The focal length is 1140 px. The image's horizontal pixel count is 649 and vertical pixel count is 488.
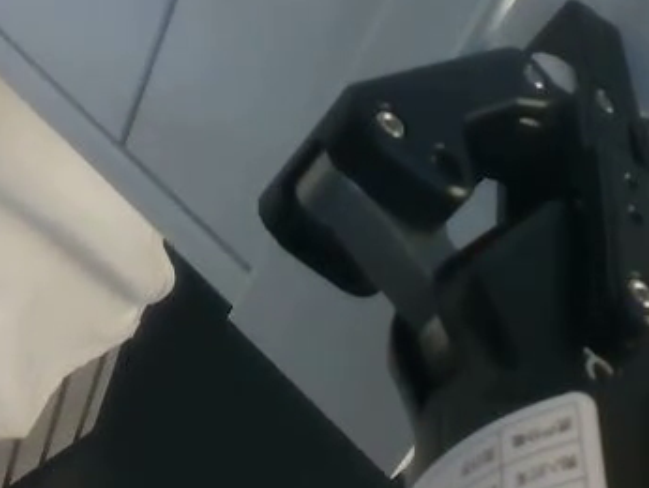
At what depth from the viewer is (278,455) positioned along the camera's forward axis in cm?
114.0

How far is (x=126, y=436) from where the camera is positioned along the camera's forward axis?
1133 millimetres

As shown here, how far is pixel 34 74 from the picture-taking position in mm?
426

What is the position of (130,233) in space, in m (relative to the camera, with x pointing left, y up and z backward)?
(0.143, 0.008, -0.863)

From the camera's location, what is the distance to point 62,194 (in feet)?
2.496

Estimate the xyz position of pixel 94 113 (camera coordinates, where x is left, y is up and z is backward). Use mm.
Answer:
(81, 46, -413)

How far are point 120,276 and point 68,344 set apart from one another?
8.3 cm

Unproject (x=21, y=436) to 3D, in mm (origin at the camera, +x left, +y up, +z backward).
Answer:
(240, -153, -940)

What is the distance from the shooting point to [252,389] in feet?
3.808

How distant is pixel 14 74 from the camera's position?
436 mm

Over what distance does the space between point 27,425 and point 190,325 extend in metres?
0.208

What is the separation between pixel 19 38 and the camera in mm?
428

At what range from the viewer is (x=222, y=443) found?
1.136 meters

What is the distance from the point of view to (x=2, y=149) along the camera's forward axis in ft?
2.241

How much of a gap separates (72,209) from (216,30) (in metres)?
0.443
